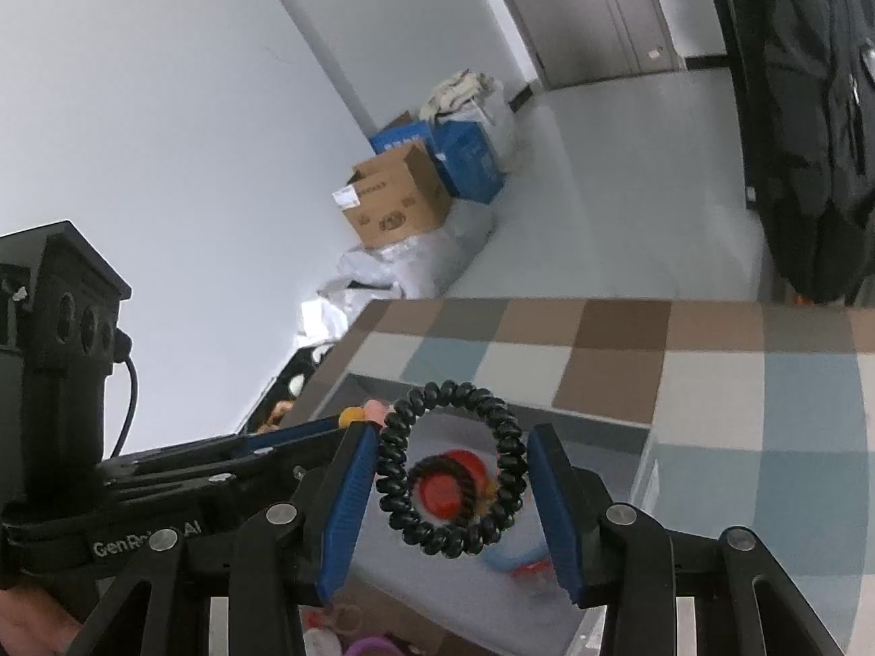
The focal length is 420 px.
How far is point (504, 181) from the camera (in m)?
1.471
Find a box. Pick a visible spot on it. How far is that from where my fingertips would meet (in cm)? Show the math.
Where the fingertips would meet: pixel (457, 441), depth ≈ 12.9 cm
Box: pixel (395, 196), depth ≈ 108.8 cm
Forward = object depth - fingertip depth = 108.8 - 12.9 = 95.9 cm
Right of the fingertips ≈ -16.0 cm
Down from the fingertips ≈ -38.9 cm
Straight-line distance = sqrt(forward^2 + right^2 + down^2) = sqrt(95.9^2 + (-16.0)^2 + (-38.9)^2) = 104.7 cm
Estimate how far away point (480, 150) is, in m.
1.320
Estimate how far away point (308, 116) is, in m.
1.088
